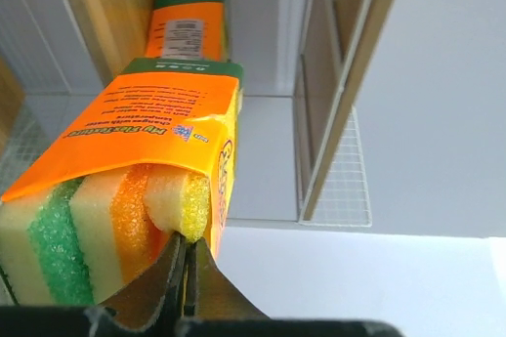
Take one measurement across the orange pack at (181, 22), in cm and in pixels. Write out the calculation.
Physical span: about 6.8 cm
Edge pixels: (150, 22), (225, 22)
Apparent span = 225 - 150 = 75 px
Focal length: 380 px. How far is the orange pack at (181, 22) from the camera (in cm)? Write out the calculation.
Distance from the camera = focal length * physical span / apparent span = 380 * 6.8 / 75 = 34.5 cm
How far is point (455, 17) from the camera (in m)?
0.403
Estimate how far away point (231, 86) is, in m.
0.183
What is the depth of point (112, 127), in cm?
15.3
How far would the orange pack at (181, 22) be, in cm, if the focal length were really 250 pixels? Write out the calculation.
Distance from the camera = focal length * physical span / apparent span = 250 * 6.8 / 75 = 22.7 cm
